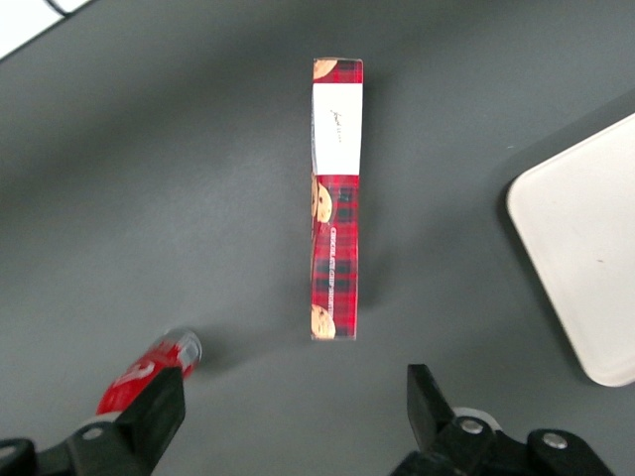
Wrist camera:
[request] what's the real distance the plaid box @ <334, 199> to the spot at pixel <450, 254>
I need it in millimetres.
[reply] 167 mm
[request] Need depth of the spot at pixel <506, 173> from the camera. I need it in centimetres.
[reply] 40.3 cm
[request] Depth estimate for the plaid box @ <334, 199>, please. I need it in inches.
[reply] 12.5 in
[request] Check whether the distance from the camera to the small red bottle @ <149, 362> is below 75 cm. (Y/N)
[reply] Y
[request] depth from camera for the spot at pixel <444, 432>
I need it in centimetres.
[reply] 10.2 cm
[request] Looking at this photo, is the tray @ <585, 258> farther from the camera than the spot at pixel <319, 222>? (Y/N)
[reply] Y
